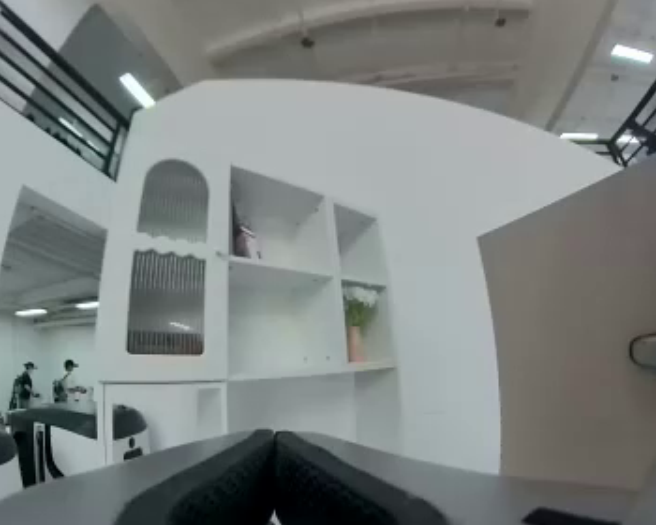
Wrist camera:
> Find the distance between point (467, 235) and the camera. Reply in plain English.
It's about 1.30 metres away.
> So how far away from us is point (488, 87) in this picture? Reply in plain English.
Maybe 3.71 metres.
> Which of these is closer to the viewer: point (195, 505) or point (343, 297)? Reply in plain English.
The nearer one is point (195, 505).
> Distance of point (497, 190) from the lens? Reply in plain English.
I'd estimate 1.39 metres.
